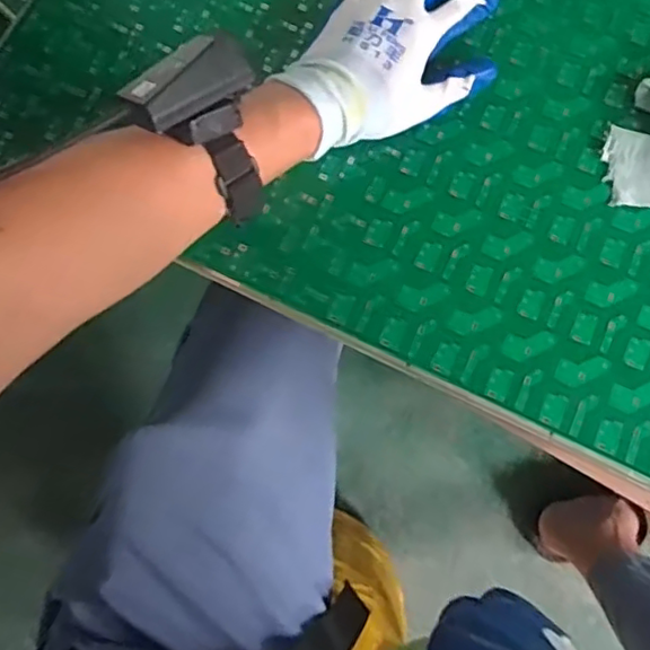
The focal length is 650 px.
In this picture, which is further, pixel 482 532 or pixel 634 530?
pixel 482 532

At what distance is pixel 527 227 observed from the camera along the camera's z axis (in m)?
0.433

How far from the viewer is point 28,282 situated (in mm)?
317

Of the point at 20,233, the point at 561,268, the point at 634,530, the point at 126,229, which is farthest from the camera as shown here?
the point at 634,530

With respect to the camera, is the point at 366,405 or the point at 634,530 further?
the point at 366,405

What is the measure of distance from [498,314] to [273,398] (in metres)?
0.206

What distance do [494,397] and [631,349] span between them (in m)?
0.098

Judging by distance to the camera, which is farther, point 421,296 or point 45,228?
point 421,296

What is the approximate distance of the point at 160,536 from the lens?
1.596 feet

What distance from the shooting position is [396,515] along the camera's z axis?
93.1 cm

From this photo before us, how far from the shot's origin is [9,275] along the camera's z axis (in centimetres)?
30.9

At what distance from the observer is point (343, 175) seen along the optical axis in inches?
17.49

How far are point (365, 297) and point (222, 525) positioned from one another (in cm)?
19.0

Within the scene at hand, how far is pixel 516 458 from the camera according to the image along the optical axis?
0.946 metres

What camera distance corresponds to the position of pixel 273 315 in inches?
21.97

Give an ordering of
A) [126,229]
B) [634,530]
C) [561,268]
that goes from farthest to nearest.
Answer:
[634,530] → [561,268] → [126,229]

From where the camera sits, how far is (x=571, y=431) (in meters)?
0.422

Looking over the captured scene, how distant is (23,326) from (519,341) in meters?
0.286

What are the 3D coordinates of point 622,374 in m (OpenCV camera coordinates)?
(0.196, 0.031, 0.421)

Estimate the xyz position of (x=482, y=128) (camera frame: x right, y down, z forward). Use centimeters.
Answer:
(11.4, -14.1, 44.0)

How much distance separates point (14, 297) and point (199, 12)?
0.877 feet

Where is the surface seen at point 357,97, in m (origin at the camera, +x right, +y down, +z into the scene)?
(0.021, -0.146, 0.397)

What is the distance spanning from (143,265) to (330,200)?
13.7 cm
